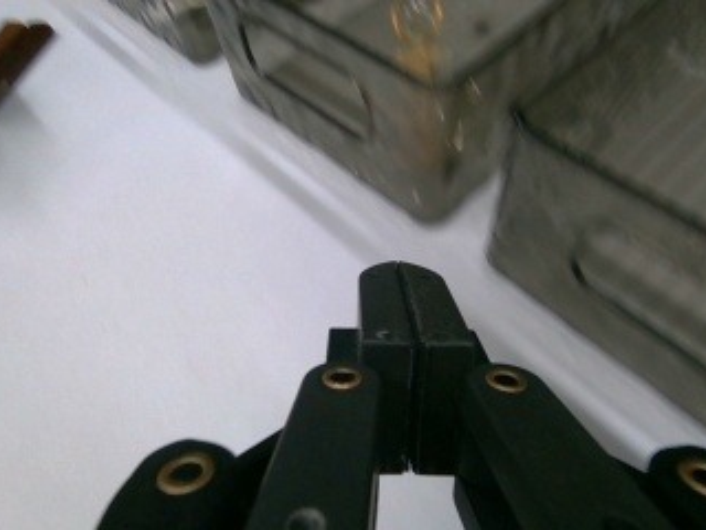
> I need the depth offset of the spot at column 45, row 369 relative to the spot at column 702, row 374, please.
About 5.5 centimetres.
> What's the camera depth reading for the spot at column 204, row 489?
About 5.4 centimetres.
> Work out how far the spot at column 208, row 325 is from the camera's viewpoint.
About 19.9 centimetres.
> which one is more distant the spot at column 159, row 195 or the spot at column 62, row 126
The spot at column 62, row 126.
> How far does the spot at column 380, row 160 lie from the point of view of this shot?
About 20.0 centimetres.
